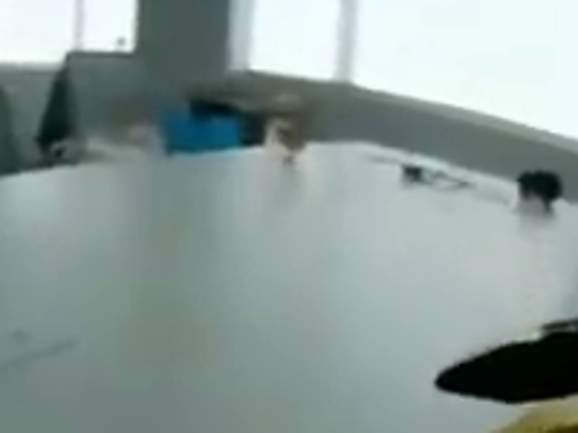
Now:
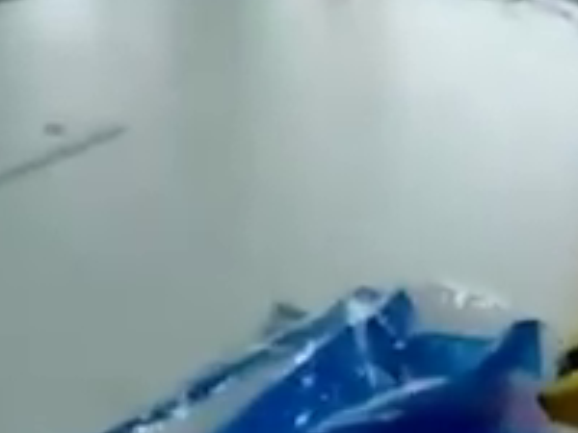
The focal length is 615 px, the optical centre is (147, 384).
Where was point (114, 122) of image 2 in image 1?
[68, 331]
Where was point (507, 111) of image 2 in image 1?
[414, 317]
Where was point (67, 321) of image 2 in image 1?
out of view
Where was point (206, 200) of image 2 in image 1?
[135, 413]
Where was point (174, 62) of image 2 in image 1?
[126, 270]
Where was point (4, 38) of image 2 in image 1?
out of view
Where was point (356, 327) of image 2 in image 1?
out of view
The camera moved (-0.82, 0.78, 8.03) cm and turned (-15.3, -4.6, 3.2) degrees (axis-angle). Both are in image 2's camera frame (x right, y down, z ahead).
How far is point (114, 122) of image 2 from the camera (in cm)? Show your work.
In image 1: (68, 331)
Lens distortion: too large to triangulate
Estimated depth: about 39.2 cm
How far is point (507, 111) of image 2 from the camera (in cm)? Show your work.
In image 1: (414, 317)
Lens distortion: too large to triangulate
Estimated depth: about 41.4 cm
